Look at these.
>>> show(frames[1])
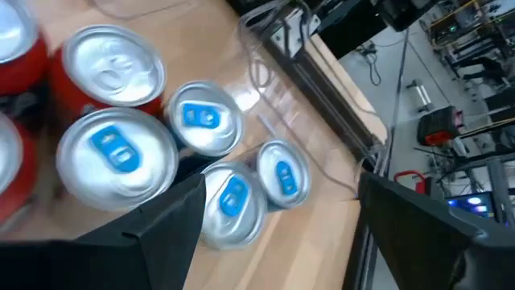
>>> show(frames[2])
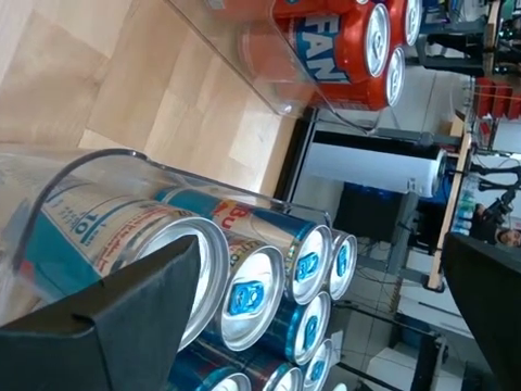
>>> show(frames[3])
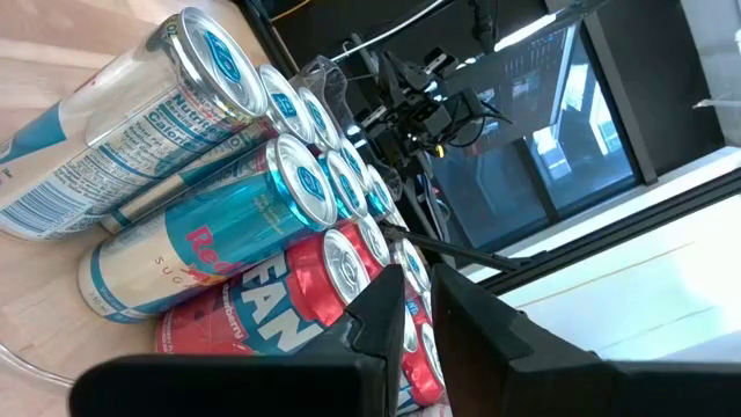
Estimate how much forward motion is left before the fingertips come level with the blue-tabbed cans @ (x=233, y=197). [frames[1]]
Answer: Roughly 4.3 cm.
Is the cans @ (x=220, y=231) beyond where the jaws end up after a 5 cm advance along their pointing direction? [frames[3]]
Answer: Yes.
